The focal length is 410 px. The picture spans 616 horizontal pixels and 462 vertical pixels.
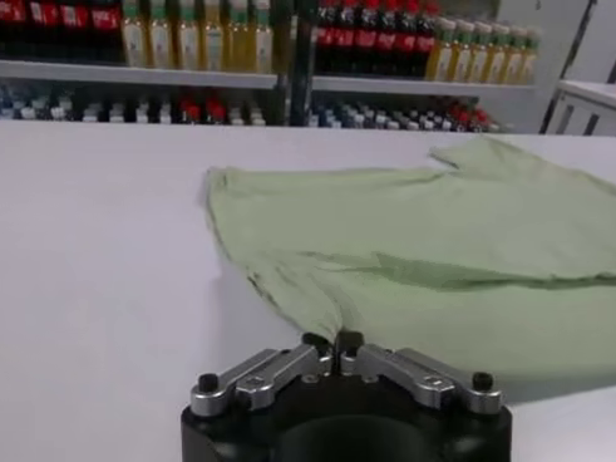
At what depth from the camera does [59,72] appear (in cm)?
110.2

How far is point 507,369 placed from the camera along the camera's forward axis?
0.261 meters

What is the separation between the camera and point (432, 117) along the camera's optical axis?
1609 millimetres

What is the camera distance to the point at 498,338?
28.3 centimetres

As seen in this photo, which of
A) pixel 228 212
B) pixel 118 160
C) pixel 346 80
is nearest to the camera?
pixel 228 212

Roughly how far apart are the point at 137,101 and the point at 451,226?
129.0 centimetres

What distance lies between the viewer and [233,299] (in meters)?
0.310

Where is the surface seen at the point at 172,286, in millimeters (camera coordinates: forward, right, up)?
(313, -103, -42)

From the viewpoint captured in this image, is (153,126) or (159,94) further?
(159,94)

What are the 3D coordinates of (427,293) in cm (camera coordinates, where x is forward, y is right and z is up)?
(31.8, 9.2, -4.8)

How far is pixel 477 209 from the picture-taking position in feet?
1.515

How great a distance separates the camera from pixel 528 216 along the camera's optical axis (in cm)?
45.8

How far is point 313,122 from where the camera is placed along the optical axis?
1416 millimetres

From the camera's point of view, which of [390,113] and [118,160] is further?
[390,113]

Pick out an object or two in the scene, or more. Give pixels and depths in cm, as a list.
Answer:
- shirt (457, 237): 40.5 cm

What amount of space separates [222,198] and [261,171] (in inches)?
3.04

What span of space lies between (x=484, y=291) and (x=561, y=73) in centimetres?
146.5

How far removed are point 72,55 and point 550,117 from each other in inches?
61.77
